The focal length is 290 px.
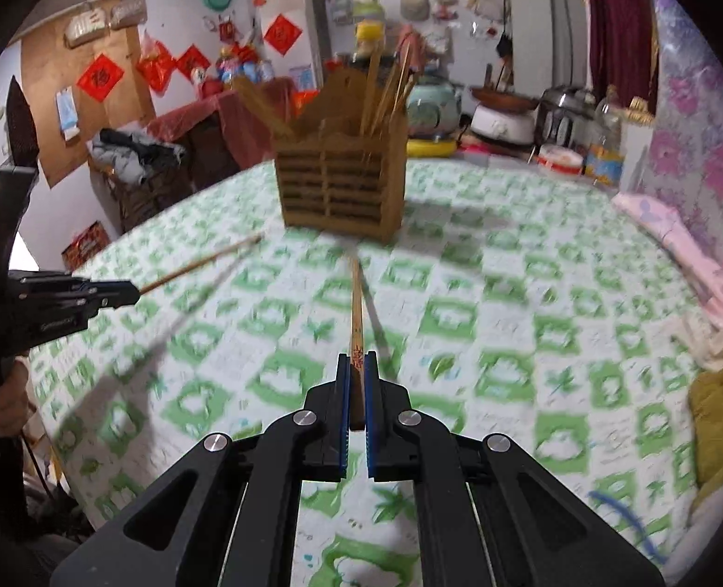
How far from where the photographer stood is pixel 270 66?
1.571m

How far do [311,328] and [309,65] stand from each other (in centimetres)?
258.5

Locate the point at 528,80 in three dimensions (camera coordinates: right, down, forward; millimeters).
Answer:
(1253, -1578, 1411)

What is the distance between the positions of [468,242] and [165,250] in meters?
0.404

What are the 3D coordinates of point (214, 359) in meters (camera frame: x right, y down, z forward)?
(-0.113, 0.051, 0.196)

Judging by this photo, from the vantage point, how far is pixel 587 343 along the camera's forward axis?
18.1 cm

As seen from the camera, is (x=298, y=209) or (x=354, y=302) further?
(x=298, y=209)

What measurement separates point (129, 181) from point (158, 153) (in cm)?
27.2

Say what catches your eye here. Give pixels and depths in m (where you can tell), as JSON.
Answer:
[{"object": "pink cloth", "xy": [674, 234]}, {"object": "slatted wooden utensil holder", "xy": [341, 185], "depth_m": 0.295}, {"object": "rice cooker", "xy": [502, 120], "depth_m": 0.698}]

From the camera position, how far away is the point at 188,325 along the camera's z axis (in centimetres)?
22.4

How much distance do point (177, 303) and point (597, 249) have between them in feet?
1.696

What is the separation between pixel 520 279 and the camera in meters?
0.251

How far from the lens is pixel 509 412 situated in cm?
15.1

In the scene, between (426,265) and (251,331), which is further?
(426,265)

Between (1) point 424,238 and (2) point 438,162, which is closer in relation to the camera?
(1) point 424,238

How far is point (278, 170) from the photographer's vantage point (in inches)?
12.32

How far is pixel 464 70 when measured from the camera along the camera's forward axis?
1705 millimetres

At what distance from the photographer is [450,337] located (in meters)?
0.205
